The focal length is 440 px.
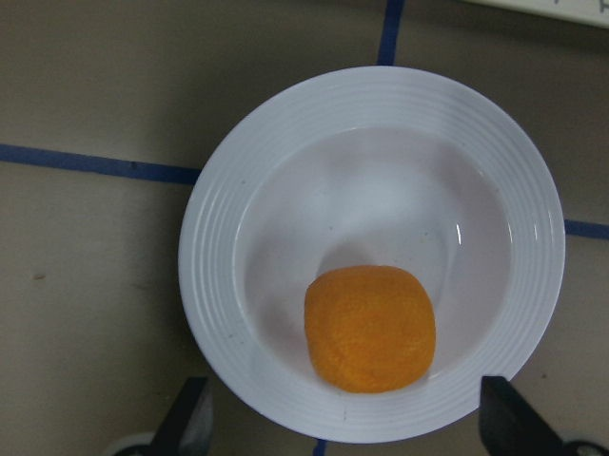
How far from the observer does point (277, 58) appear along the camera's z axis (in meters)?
0.267

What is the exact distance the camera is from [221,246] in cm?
25.7

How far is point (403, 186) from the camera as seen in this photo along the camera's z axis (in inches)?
10.95

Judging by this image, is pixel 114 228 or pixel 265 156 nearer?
pixel 265 156

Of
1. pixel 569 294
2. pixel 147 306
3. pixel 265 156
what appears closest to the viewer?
pixel 265 156

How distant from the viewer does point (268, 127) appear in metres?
0.243

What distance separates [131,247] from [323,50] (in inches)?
6.79

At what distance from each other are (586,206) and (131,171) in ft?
0.990

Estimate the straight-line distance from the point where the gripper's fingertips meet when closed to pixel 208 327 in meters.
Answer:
0.121

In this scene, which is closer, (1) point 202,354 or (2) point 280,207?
(2) point 280,207

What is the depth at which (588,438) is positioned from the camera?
34.1 centimetres

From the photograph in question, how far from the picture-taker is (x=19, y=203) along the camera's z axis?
0.274 meters

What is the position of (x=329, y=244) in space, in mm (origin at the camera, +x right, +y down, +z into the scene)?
(15, 10, 285)

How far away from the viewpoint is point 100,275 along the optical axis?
286 mm

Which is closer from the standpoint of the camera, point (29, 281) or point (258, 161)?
point (258, 161)

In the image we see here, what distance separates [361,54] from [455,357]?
0.670 feet

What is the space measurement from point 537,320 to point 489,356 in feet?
0.124

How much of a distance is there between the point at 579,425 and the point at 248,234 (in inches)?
11.63

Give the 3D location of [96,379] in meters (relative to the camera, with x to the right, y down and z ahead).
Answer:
(-0.144, 0.102, 0.301)

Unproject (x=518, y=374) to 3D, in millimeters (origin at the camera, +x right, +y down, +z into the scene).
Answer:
(155, 107, 324)

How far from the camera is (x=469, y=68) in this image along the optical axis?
0.276 m

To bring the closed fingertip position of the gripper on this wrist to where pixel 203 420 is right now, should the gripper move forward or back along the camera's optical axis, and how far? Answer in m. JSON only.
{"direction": "back", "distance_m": 0.022}

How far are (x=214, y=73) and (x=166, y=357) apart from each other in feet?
0.621

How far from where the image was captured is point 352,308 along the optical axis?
0.771 feet

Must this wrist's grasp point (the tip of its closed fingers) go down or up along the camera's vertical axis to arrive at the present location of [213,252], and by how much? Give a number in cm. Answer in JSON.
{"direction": "up", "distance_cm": 4.4}

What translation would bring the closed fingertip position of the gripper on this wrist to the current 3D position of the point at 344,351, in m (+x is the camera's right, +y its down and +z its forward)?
(0.008, 0.008, 0.077)

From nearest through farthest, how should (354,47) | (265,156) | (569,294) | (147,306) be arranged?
(265,156) < (354,47) < (147,306) < (569,294)
